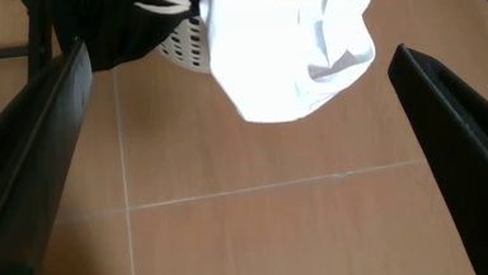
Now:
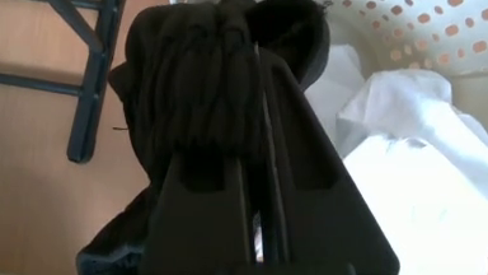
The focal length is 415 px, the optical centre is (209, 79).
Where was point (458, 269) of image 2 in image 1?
[338, 14]
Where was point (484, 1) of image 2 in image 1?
out of view
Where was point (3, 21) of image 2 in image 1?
out of view
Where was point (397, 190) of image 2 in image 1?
out of view
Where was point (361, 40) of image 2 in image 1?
out of view
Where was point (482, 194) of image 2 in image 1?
out of view
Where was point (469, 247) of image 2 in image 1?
out of view
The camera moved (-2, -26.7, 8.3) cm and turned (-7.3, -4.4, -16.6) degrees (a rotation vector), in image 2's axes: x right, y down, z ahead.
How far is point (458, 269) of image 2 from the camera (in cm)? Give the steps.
Same point in image 1: (338, 14)
Lens distortion: small
With the camera's turn undone = (338, 14) rotated by (7.3, 4.4, 16.6) degrees = (399, 3)
Parallax in y = 3 - 269 = -266 px
Pixels from centre = 3 - 79 = -76 px
Depth = (focal length × move down - pixels from centre × move ahead) / parallax = (415 × (-26.7) - (-76) × 8.3) / (-266) = (-11080.5 - (-630.8)) / (-266) = -10449.7 / (-266) = 39.3 cm
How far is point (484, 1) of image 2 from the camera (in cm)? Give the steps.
Same point in image 1: out of view, so can't triangulate
Depth by eye ≈ 50.2 cm
